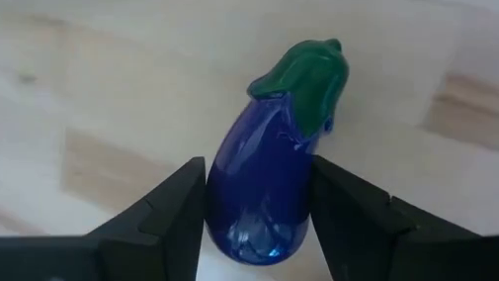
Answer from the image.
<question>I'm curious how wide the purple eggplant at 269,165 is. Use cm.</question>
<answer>Around 2.5 cm.</answer>
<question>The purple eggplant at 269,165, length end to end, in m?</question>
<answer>Around 0.066 m.</answer>
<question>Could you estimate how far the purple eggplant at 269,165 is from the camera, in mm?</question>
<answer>Around 89 mm.</answer>
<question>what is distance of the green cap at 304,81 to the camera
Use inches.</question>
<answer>Around 3.4 in.</answer>
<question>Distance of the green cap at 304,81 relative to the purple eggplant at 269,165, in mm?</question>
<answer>Around 25 mm.</answer>
